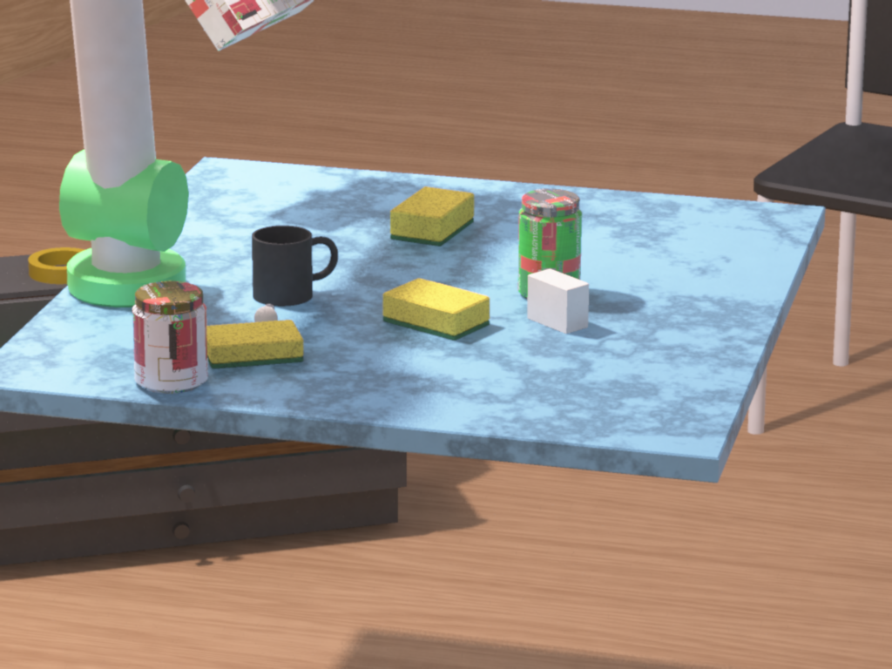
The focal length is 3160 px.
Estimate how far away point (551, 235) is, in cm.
379.2
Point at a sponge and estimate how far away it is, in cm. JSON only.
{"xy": [432, 216], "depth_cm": 401.5}
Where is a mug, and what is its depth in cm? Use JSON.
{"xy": [287, 265], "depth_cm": 379.5}
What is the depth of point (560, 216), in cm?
378.9
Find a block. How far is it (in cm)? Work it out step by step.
Location: (557, 300)
Edges: (528, 300), (588, 302)
Size in pixels = √((588 − 528)² + (302 − 300)²) = 60 px
Physical size ≈ 7.5 cm
Distance = focal length × physical size / size in pixels = 3160 × 7.5 / 60 = 395.0 cm
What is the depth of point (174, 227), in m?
3.83
